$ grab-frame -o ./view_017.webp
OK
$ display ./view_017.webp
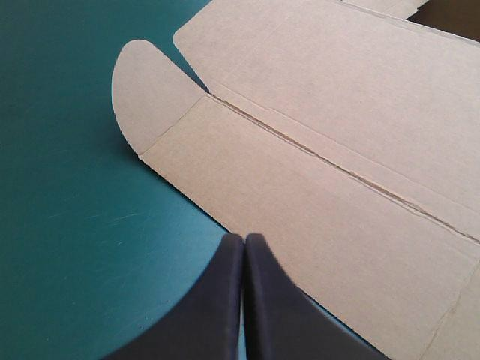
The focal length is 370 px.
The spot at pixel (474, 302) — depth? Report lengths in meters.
0.252m
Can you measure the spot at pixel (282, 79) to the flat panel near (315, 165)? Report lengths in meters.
0.111m
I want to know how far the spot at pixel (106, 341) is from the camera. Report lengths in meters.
0.242m
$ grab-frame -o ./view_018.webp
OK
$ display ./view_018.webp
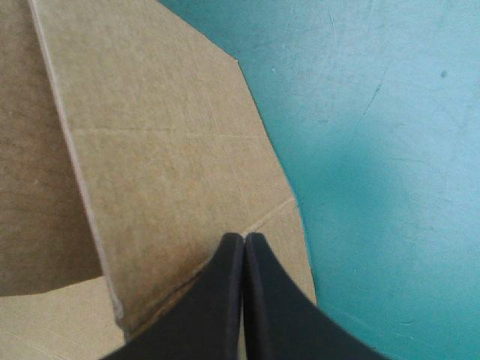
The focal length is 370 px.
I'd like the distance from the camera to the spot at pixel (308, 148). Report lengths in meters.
0.249m
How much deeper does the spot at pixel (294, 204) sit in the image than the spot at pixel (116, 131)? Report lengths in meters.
0.138m
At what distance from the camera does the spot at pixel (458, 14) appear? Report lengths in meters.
0.216m
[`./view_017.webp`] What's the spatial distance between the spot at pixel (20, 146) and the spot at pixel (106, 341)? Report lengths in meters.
0.226m
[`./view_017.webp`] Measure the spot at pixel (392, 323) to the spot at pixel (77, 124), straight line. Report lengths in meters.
0.340m
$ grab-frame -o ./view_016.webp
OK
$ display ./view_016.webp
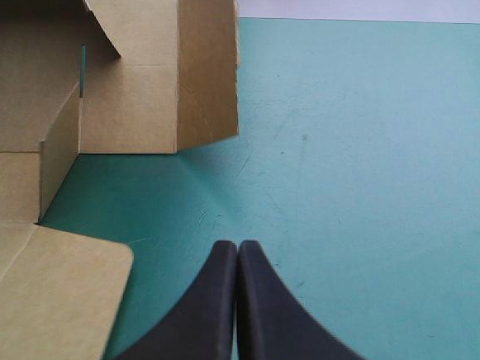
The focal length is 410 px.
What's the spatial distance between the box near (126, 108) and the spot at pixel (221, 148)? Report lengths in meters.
0.110m
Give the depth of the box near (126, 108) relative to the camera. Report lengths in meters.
0.435m
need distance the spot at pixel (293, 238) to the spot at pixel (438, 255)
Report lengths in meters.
0.111m
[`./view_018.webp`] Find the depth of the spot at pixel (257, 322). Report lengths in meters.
0.073m
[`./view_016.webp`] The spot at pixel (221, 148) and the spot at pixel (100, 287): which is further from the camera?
the spot at pixel (221, 148)
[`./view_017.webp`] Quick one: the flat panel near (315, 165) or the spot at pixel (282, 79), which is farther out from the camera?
the spot at pixel (282, 79)
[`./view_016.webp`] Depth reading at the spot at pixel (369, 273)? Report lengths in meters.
0.313m
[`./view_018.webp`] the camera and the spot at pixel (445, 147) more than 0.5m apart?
no
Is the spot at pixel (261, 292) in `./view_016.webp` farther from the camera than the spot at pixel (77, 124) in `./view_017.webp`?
no
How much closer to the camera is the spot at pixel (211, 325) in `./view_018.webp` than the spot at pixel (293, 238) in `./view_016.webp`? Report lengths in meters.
0.268m
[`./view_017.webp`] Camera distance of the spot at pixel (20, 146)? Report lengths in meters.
0.370m
